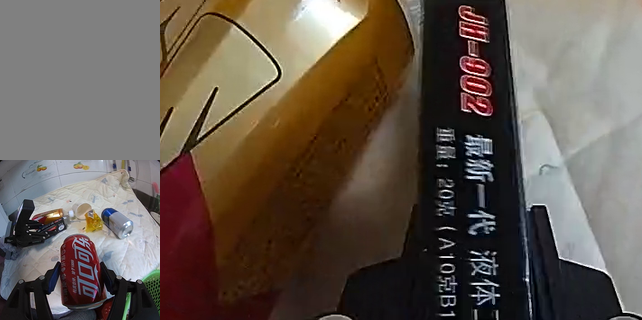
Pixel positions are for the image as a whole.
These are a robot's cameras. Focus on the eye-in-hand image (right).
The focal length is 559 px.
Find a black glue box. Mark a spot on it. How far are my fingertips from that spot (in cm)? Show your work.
Where the fingertips would meet: at (478, 228), depth ≈ 13.1 cm
Black glue box: at (469, 221), depth ≈ 9.2 cm
Forward = object depth - fingertip depth = 9.2 - 13.1 = -3.9 cm
Right of the fingertips ≈ -0.1 cm
Down from the fingertips ≈ -1.1 cm
Straight-line distance = √(forward² + right² + down²) = √((-3.9)² + (-0.1)² + (-1.1)²) = 4.1 cm
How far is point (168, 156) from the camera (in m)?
0.089
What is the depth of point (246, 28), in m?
0.105
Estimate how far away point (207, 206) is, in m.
0.091
